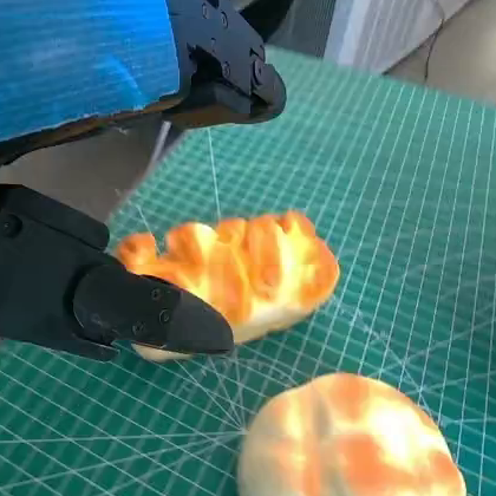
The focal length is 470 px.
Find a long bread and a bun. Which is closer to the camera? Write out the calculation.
Long bread: at (246, 266), depth ≈ 21.7 cm
Bun: at (352, 449), depth ≈ 15.9 cm
Depths: 15.9 < 21.7
Closer: bun
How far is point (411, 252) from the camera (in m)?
0.28
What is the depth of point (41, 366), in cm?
22.3
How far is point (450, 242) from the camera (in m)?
0.29
